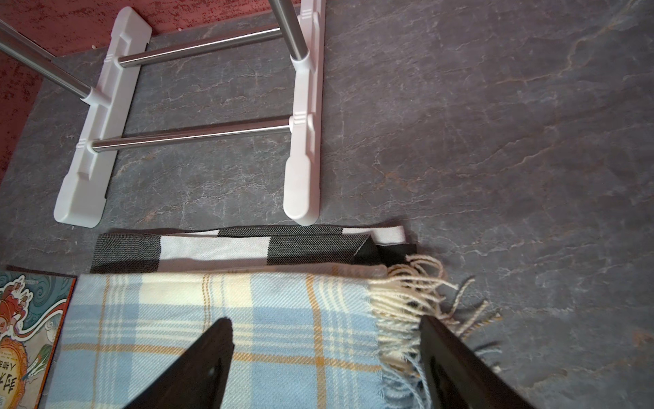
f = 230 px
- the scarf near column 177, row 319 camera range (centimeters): 27
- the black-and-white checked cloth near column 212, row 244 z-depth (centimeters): 31
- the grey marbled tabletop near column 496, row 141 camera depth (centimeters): 27
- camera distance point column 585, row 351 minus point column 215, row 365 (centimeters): 12
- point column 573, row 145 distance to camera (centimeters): 25
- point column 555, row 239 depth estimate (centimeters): 23
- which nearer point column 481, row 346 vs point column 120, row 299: point column 481, row 346
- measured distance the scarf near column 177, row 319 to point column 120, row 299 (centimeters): 9
